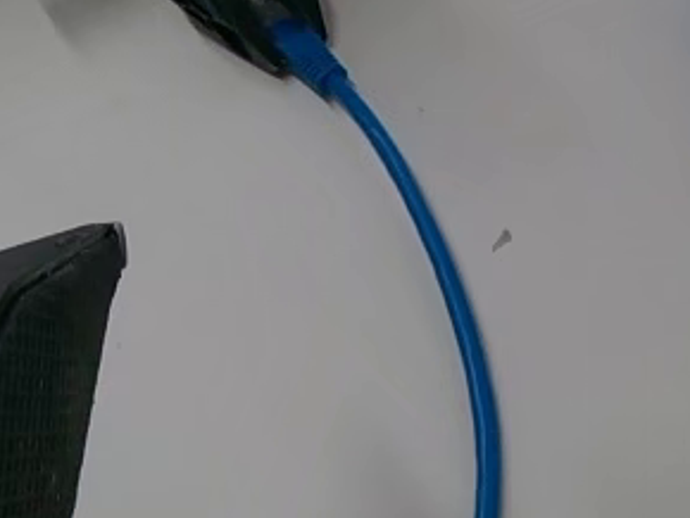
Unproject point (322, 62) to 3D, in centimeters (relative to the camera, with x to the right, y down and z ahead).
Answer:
(-0.7, -5.5, 26.0)

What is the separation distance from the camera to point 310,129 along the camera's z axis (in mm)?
261

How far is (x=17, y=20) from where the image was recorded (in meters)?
0.306

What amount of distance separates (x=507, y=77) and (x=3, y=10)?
171 mm

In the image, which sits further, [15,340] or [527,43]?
[527,43]

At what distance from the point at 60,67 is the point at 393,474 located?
0.169 m

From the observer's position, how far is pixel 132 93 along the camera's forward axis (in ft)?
0.923

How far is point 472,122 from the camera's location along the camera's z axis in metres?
0.253

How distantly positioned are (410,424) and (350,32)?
0.125m

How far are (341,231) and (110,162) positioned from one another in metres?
0.075

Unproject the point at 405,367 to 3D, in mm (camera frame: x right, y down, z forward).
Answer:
(14, 24, 218)

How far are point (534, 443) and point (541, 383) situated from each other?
0.045 feet

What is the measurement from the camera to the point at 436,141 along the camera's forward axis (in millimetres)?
251

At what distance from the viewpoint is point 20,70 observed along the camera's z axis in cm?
29.5

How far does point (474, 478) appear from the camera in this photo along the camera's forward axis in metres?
0.203

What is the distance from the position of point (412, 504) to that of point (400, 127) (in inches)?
4.02

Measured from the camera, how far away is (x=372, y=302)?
229 millimetres

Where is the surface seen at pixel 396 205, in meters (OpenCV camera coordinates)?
(0.013, -0.014, 0.243)

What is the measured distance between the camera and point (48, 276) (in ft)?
0.272
